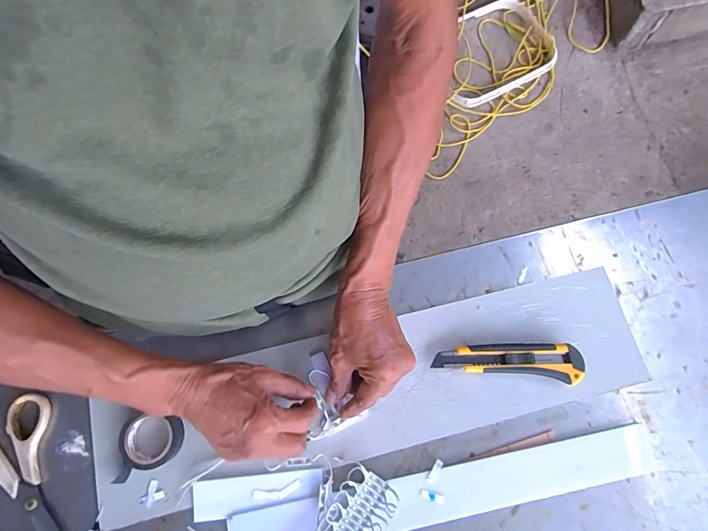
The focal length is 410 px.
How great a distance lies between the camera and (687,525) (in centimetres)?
43.1

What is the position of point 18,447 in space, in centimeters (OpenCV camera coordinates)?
(-35.1, 19.0, 42.9)

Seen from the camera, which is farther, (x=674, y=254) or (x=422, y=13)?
(x=674, y=254)

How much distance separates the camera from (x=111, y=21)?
0.175 meters

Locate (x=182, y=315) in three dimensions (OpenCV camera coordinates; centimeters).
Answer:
(-13.1, 3.8, 31.3)

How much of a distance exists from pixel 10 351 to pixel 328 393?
270 mm

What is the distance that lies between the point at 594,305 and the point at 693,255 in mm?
145

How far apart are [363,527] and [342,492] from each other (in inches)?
1.57

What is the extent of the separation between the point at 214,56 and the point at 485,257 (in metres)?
0.390

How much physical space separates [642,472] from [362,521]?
30.6 centimetres

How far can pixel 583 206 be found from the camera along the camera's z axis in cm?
133.9

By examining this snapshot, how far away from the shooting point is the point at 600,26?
1467 millimetres

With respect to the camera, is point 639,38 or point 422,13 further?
point 639,38

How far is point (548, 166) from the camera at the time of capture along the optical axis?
4.540 feet

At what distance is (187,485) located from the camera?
0.424 m

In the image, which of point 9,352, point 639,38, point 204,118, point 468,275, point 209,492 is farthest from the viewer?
point 639,38

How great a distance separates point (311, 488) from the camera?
0.424 metres

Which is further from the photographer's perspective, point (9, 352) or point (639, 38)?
point (639, 38)

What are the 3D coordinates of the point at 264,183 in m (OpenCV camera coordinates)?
(-0.058, -0.053, 0.265)

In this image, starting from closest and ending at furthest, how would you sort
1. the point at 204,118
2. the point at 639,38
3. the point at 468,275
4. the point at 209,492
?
the point at 204,118 < the point at 209,492 < the point at 468,275 < the point at 639,38

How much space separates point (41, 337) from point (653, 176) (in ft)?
5.468

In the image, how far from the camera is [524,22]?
1.480m

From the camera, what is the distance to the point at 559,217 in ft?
4.312
